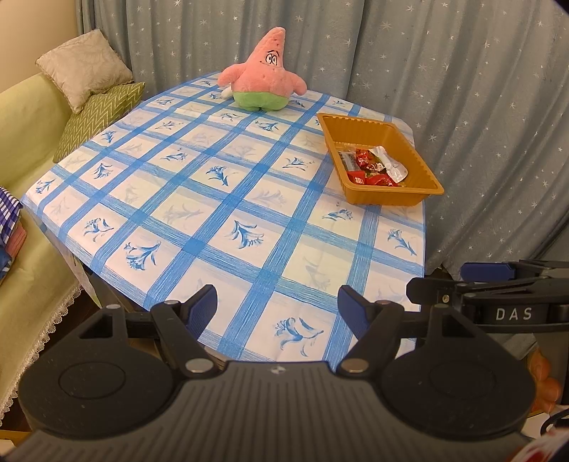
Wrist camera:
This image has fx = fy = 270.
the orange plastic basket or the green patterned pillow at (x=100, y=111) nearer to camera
the orange plastic basket
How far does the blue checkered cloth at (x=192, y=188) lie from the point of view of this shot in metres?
~0.463 m
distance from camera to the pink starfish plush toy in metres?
~0.615 m
